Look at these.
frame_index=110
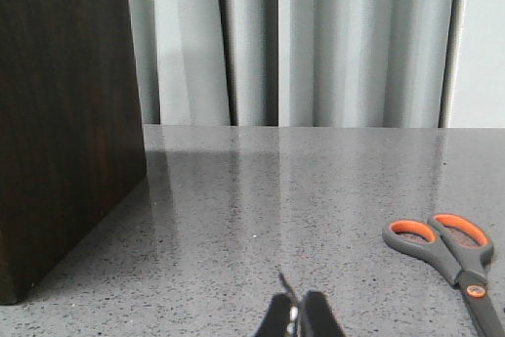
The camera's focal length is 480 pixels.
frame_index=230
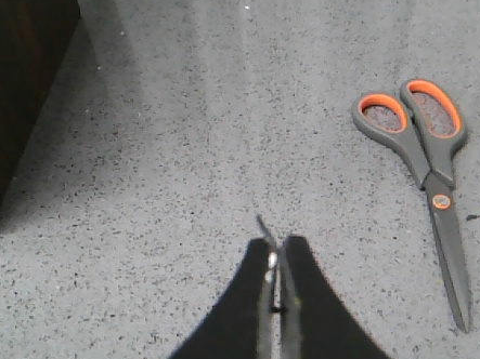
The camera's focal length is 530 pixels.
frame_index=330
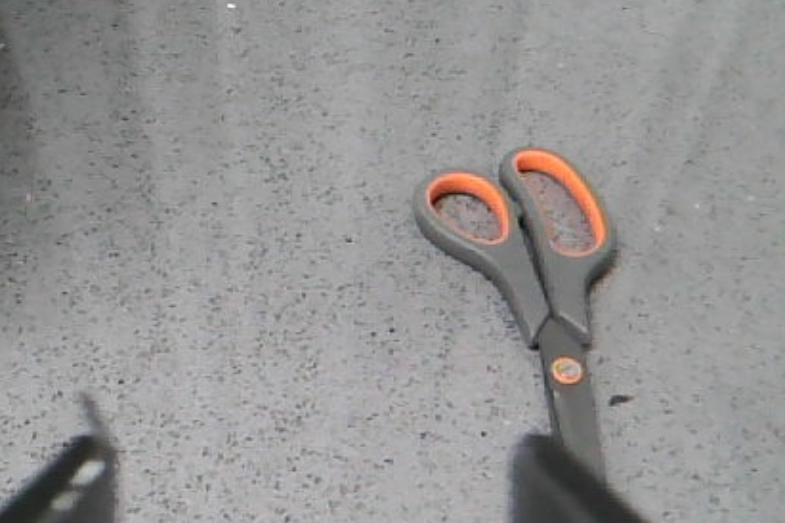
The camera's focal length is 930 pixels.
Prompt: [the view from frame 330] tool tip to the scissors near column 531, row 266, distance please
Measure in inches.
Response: 10.1 in

